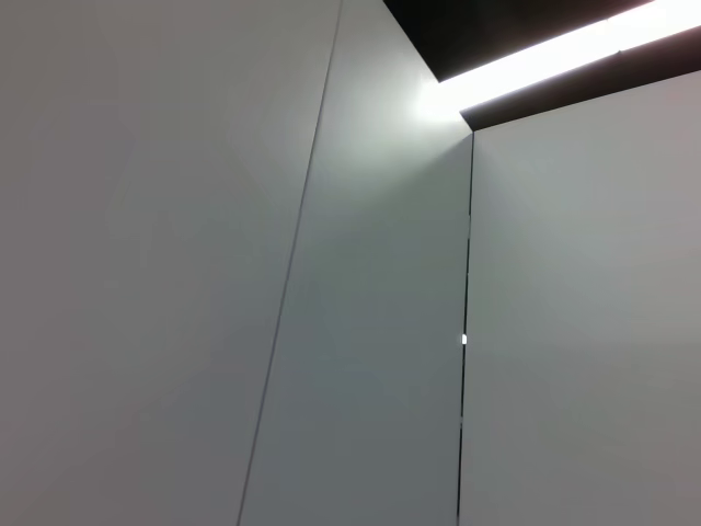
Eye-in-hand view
Q1. Camera-to-spot at column 349, row 137 range? (Unit: cm) Digits only.
A1. 80

Q2. What distance separates the spot at column 615, row 375 from the camera? (Unit: cm) Digits only.
A2. 83

Q3. The ceiling light @ column 548, row 55 — depth? (Unit: cm) Digits only.
A3. 273

